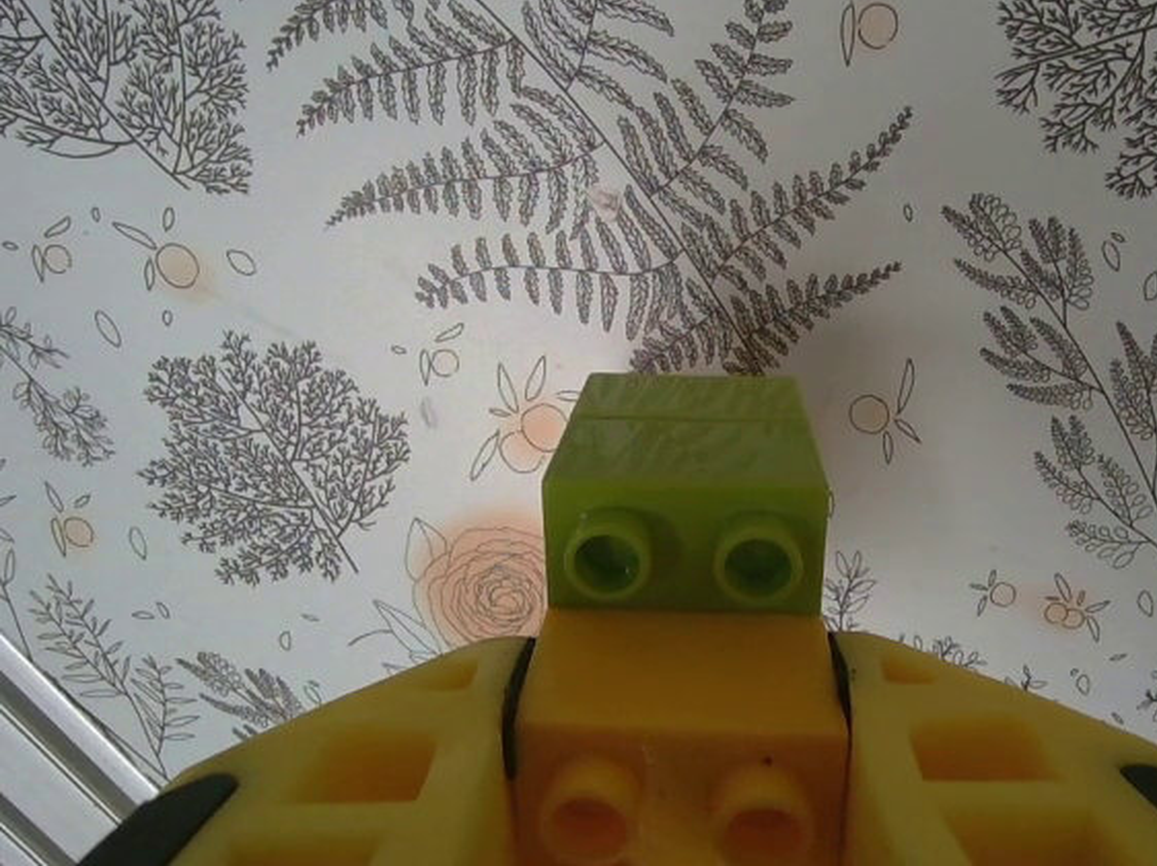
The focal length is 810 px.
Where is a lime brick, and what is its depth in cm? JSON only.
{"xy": [686, 496], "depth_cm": 9.0}
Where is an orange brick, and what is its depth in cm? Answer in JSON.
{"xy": [676, 733], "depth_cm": 7.6}
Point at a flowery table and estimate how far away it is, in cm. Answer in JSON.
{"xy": [311, 186], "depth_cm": 15.6}
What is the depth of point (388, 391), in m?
0.169
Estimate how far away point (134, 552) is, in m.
0.185
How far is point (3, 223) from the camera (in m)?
0.162
